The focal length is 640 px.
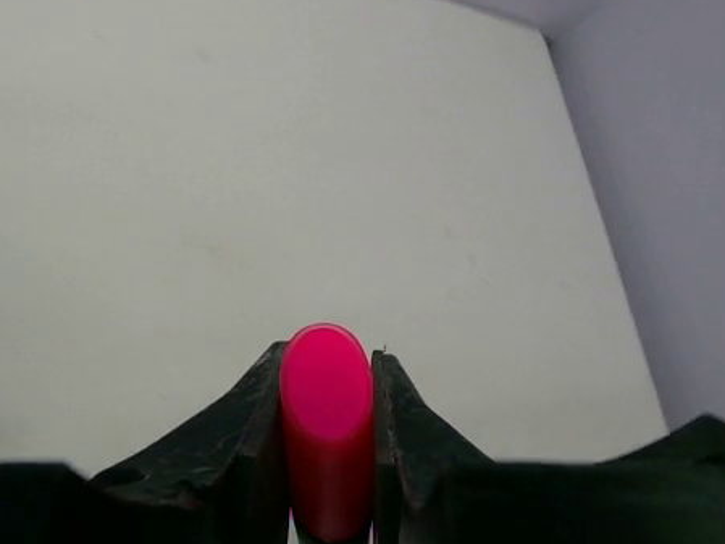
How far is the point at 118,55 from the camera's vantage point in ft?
1.532

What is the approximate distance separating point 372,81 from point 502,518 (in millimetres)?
633

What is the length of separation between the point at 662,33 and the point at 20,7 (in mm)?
705

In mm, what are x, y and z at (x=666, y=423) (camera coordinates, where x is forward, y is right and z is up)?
(797, 386, -194)

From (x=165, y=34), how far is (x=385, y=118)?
0.221 meters

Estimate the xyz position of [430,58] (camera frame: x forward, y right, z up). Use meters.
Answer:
(0.703, 0.074, 0.233)

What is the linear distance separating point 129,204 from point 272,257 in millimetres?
113

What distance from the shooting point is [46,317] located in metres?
0.381

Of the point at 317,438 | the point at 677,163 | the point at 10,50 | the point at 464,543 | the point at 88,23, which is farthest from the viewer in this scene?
the point at 677,163

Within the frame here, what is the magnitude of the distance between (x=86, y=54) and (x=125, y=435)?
268 millimetres

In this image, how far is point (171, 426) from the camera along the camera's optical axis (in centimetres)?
40.7

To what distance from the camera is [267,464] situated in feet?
0.260

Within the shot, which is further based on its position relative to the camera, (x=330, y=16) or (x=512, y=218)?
(x=512, y=218)

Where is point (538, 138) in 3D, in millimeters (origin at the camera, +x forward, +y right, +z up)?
(794, 219, 166)

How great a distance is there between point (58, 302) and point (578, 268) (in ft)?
1.911

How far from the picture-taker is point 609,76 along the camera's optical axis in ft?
2.749

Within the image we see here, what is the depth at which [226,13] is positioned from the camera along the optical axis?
544 mm

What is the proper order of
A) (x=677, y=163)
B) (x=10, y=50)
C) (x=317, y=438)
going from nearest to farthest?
(x=317, y=438) < (x=10, y=50) < (x=677, y=163)

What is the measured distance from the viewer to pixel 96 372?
0.388 metres

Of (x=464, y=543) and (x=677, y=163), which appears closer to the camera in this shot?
(x=464, y=543)

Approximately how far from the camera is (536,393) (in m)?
0.642

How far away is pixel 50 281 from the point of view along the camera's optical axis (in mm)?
389

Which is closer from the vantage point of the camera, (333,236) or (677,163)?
(333,236)
